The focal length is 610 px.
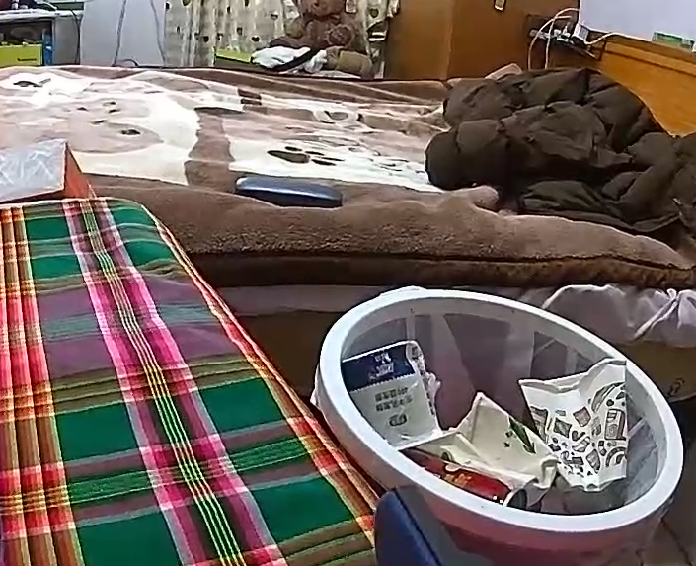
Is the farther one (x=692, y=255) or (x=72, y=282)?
(x=692, y=255)

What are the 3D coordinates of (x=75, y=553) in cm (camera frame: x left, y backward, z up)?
(10.0, -19.8, -10.3)

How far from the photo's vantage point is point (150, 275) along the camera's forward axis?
413 millimetres

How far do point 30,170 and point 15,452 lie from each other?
38.6 cm

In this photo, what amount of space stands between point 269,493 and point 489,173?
81.6 centimetres

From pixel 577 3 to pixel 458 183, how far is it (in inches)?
61.61

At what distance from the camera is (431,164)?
3.365ft

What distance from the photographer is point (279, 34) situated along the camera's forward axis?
8.535ft

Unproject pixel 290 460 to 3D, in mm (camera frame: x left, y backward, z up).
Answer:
(25, -274, -82)

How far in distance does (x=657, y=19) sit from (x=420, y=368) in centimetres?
179.6

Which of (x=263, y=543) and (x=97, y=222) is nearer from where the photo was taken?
(x=263, y=543)

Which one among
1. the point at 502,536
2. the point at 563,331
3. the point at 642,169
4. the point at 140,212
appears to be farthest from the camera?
the point at 642,169

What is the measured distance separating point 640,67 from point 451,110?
0.898 m

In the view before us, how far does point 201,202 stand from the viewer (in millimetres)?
706

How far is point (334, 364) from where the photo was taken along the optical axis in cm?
34.8

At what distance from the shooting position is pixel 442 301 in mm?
454

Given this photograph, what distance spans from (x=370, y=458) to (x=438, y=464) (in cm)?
6.0

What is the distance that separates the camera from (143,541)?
0.211m

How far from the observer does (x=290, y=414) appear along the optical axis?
0.303 metres

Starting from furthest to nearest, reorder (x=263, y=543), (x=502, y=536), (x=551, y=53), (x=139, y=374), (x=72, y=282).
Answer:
(x=551, y=53), (x=72, y=282), (x=139, y=374), (x=502, y=536), (x=263, y=543)

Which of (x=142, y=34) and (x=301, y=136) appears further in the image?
(x=142, y=34)

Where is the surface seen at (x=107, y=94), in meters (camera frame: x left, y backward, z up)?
(0.562, -1.356, 0.472)

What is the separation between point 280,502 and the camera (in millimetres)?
246
